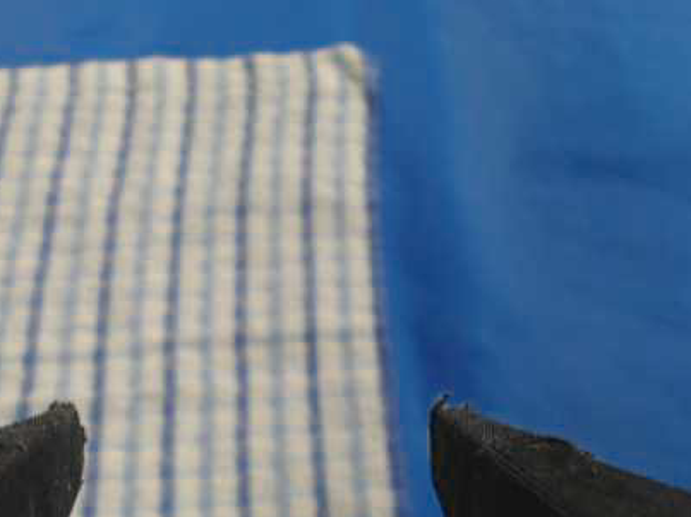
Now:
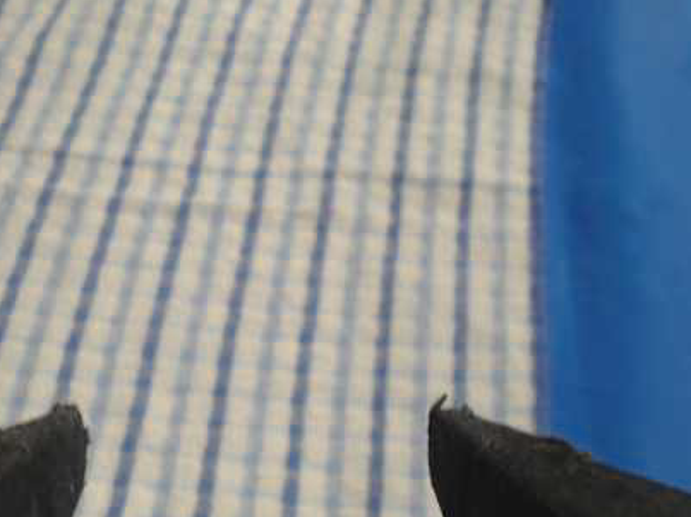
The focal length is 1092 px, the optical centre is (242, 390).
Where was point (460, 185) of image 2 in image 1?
[305, 337]
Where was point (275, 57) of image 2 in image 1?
[99, 215]
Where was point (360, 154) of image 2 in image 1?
[200, 317]
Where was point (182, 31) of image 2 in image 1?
out of view
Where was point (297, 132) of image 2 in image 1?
[131, 300]
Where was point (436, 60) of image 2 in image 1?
[265, 194]
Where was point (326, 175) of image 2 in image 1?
[167, 346]
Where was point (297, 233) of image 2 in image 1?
[144, 420]
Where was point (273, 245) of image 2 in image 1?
[121, 438]
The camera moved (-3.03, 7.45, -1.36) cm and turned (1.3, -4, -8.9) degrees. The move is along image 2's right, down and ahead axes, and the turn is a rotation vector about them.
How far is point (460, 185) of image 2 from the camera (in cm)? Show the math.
Same point in image 1: (305, 337)
Lens distortion: small
With the camera's turn undone = (305, 337) rotated by (-1.3, 4, 8.9) degrees = (387, 378)
Shift in y = 378 - 185 = 193 px
Pixels from centre = 378 - 390 = -12 px
Depth = (focal length * move down - pixels from centre * move ahead) / shift = (1092 * 7.45 - (-12) * (-1.36)) / 193 = (8135.4 - 16.32) / 193 = 8119.08 / 193 = 42.1 cm
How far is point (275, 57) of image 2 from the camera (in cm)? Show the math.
Same point in image 1: (99, 215)
Lens distortion: small
With the camera's turn undone = (99, 215) rotated by (-1.3, 4, 8.9) degrees = (203, 227)
Shift in y = 227 - 57 = 170 px
Pixels from centre = 227 - 390 = -163 px
Depth = (focal length * move down - pixels from centre * move ahead) / shift = (1092 * 7.45 - (-163) * (-1.36)) / 170 = (8135.4 - 221.68) / 170 = 7913.72 / 170 = 46.6 cm
